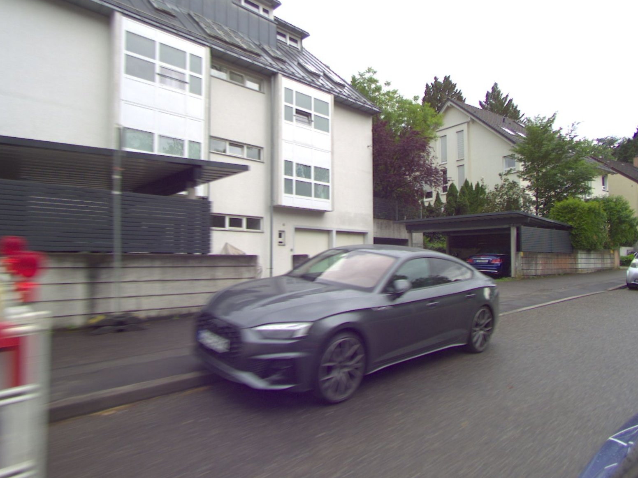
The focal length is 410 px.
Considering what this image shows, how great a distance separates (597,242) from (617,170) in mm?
24195

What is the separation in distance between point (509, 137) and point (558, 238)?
1413 centimetres

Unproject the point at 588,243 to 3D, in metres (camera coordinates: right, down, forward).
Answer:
(13.07, 0.22, 19.64)

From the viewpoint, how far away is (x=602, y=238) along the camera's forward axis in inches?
791

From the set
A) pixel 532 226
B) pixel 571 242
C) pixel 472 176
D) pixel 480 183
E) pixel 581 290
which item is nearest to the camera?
pixel 581 290

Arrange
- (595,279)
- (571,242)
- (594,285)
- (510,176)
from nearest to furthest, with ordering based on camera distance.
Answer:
(594,285)
(595,279)
(571,242)
(510,176)

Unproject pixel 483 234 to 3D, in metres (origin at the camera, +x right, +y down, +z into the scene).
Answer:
(9.62, -0.27, 22.95)

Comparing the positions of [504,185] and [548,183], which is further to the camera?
[504,185]

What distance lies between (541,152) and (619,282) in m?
10.9

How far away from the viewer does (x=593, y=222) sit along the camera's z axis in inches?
769

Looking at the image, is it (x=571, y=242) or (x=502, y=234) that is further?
(x=502, y=234)

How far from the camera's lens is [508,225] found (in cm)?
1761

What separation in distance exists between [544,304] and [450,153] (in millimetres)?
26700

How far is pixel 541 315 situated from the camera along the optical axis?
8.52 metres

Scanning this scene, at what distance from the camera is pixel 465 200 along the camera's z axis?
88.7ft

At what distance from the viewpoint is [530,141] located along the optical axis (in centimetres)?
2424

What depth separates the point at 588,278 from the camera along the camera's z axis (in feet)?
52.5

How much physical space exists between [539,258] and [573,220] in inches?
169

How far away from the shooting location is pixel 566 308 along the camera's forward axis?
31.2ft

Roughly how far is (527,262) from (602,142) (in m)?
75.4

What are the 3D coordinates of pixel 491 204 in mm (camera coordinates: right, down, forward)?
(12274, -2272, 28011)

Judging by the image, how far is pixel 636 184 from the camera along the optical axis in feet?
147

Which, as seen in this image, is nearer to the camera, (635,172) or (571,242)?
(571,242)
